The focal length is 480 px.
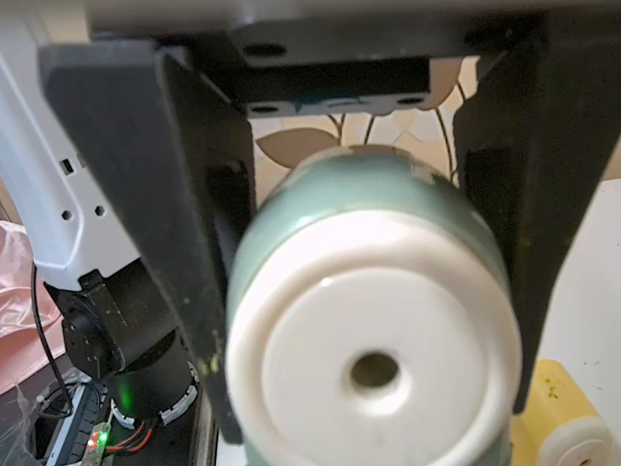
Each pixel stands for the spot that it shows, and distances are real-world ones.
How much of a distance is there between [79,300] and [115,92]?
291 mm

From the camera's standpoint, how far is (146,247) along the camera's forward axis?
0.086 metres

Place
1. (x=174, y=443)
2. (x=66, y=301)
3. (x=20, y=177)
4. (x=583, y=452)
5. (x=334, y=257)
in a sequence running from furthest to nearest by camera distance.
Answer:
(x=174, y=443) → (x=66, y=301) → (x=20, y=177) → (x=583, y=452) → (x=334, y=257)

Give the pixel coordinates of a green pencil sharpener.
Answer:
(367,365)

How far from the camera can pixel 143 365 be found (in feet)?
1.213

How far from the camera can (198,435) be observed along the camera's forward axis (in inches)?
15.42

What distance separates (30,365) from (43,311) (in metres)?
0.053

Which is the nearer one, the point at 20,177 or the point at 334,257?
the point at 334,257

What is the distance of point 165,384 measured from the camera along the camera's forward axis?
0.383 metres

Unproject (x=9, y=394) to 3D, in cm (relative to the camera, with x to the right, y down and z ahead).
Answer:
(-27.4, 14.1, 46.6)

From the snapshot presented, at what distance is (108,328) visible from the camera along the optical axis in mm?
334

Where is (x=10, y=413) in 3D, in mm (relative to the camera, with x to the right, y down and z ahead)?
(-262, 151, 446)

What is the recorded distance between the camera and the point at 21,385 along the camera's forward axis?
1.551 ft

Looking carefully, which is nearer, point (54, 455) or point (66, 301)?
point (66, 301)

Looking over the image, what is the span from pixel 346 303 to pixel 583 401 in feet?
0.926

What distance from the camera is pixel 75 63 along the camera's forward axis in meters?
0.073

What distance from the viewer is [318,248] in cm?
6.7

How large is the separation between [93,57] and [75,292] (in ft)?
0.954
